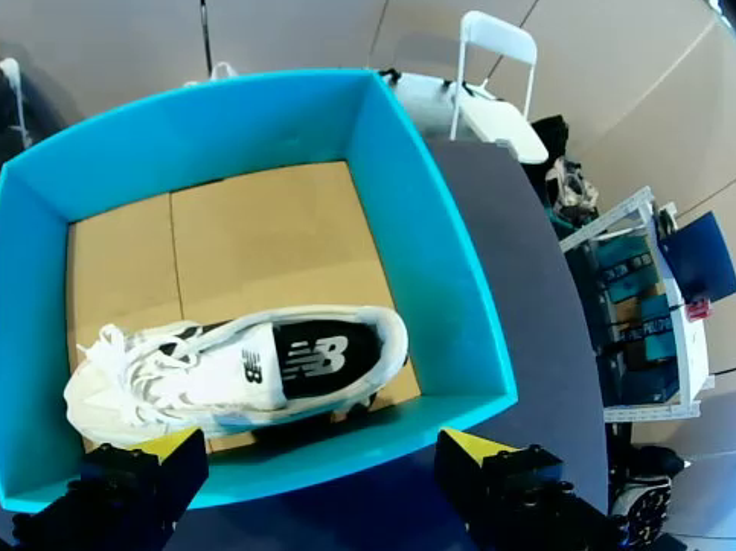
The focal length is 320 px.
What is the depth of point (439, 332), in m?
0.25
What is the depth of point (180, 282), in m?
0.30
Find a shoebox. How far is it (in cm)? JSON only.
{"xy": [153, 148], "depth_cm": 24.6}
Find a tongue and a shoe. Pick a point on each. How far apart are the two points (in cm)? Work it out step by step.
Tongue: at (236, 375), depth ≈ 19.0 cm
Shoe: at (275, 367), depth ≈ 18.7 cm
Gap across the image ≈ 2.5 cm
Depth gap = 19.0 − 18.7 = 0.3 cm
Distance = √(gap across the image² + depth gap²) = √(2.5² + 0.3²) = 2.5 cm
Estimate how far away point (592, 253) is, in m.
0.94
